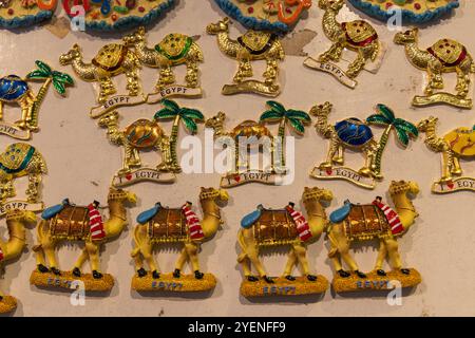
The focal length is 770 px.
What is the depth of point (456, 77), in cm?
52.5
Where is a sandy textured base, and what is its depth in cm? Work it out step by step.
Pixel: (376, 281)
Opposite edges: (331, 285), (421, 278)
Apparent size = √((421 - 331)² + (285 - 278)²) = 90 px
True size ≈ 5.8 cm
Depth = focal length × true size / apparent size = 770 × 5.8 / 90 = 49.6 cm
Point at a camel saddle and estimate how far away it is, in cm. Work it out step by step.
Pixel: (274, 228)
Opposite edges: (252, 225), (298, 233)
Apparent size = √((298 - 252)² + (233 - 225)²) = 47 px
True size ≈ 3.0 cm
Depth = focal length × true size / apparent size = 770 × 3.0 / 47 = 49.1 cm
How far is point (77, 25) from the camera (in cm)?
55.4
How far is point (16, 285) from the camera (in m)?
0.526
